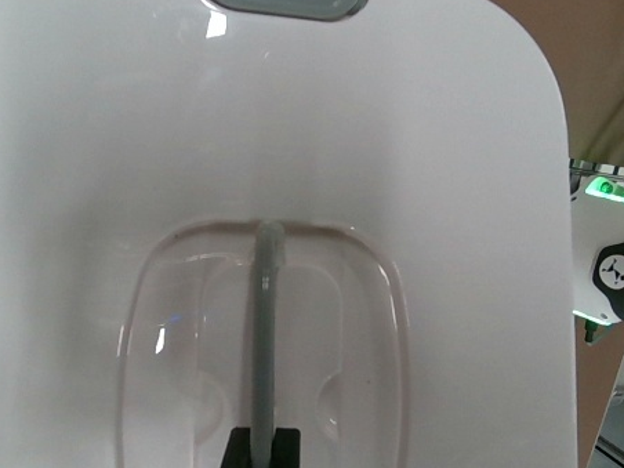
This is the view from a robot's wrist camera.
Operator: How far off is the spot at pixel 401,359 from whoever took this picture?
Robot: 7.7 inches
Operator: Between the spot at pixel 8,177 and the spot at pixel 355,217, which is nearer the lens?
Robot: the spot at pixel 8,177
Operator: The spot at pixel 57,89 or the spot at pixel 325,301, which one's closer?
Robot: the spot at pixel 57,89
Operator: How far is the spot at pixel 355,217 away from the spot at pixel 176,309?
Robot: 2.9 inches
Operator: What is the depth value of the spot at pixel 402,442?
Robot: 7.6 inches
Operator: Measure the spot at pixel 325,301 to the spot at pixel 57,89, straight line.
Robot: 4.5 inches
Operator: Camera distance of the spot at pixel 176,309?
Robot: 7.4 inches
